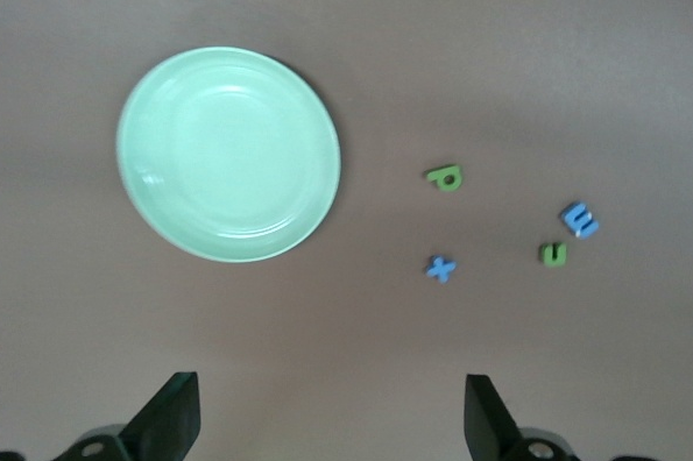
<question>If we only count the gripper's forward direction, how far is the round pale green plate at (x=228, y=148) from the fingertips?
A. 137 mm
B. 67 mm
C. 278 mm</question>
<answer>C</answer>
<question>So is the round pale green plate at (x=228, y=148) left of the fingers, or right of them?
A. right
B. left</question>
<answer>B</answer>
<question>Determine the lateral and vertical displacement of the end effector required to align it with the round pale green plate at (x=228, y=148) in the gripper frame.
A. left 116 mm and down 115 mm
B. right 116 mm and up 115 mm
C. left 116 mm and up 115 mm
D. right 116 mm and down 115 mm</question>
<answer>C</answer>
